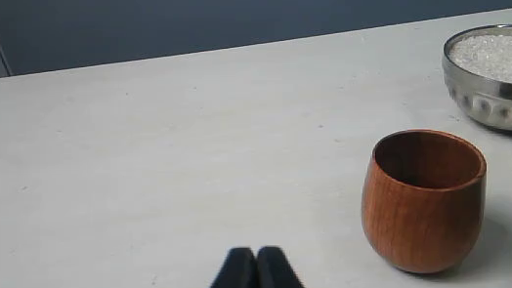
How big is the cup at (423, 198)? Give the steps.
Physical span: about 9.4 cm
Opposite edges: (417, 272), (429, 129)
Span in pixels = sqrt((429 - 417)^2 + (272 - 129)^2) = 144 px
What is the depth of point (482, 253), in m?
0.33
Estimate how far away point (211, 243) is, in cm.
36.4
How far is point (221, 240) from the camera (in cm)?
36.6
